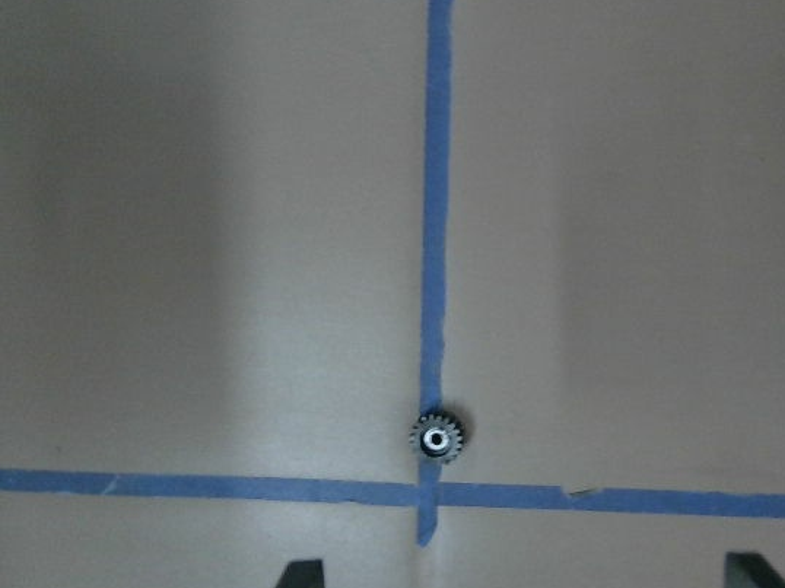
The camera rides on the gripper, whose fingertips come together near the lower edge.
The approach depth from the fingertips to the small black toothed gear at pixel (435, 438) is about 12 cm.
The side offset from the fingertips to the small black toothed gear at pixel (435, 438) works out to 3 cm left.
